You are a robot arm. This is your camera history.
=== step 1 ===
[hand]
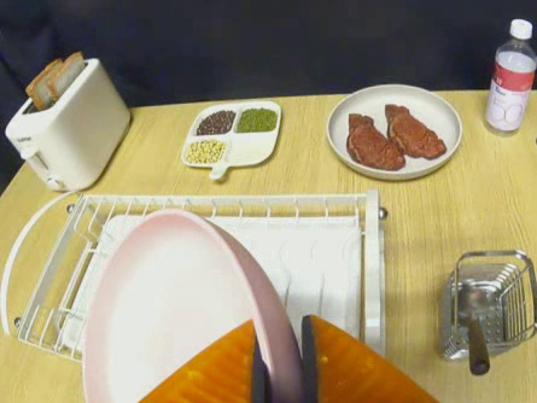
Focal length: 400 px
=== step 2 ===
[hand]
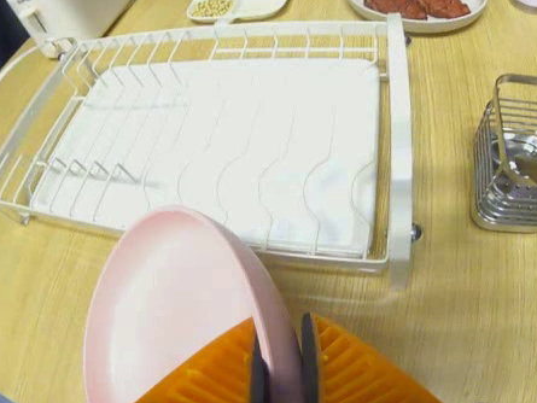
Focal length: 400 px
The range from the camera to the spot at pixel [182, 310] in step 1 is 22.7 cm.
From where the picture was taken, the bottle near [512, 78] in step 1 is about 42.2 cm away.
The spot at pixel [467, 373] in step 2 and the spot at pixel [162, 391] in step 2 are 22.6 cm apart.
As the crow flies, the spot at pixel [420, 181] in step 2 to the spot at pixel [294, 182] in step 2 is 10.5 cm.
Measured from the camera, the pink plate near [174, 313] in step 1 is 23.2 cm away.
